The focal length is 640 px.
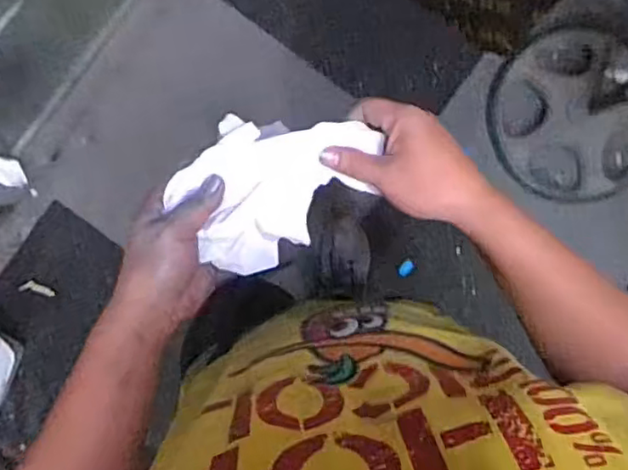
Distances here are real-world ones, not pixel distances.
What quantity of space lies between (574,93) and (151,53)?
0.977 m

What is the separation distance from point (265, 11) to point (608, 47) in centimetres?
80.5

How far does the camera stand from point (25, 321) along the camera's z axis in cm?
152.0

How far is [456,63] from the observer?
4.930ft

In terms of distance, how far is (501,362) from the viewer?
0.398 metres

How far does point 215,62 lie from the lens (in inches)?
59.17

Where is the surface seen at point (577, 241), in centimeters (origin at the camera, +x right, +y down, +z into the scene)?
(64.5, 1.6, 153.1)

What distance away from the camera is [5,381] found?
144.4 cm

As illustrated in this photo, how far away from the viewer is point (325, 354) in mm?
446

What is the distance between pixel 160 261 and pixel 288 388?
6.10 inches

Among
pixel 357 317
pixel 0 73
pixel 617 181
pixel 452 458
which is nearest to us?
pixel 452 458

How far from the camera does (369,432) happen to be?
0.353 m

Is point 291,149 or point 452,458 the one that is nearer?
point 452,458

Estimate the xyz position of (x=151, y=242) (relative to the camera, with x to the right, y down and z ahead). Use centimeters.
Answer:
(-12.7, 0.6, 50.2)

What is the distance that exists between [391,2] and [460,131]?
1.159 ft

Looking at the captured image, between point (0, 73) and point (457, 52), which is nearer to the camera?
point (0, 73)

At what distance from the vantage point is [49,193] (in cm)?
148.5

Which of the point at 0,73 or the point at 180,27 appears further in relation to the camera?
the point at 180,27

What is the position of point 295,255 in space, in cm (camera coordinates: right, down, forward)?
(-4.1, 4.6, 141.8)

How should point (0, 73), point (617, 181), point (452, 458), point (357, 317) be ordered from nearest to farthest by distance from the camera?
point (452, 458), point (357, 317), point (0, 73), point (617, 181)

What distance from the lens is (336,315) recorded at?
0.512m

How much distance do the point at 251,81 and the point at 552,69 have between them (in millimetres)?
694

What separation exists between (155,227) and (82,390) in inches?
5.16
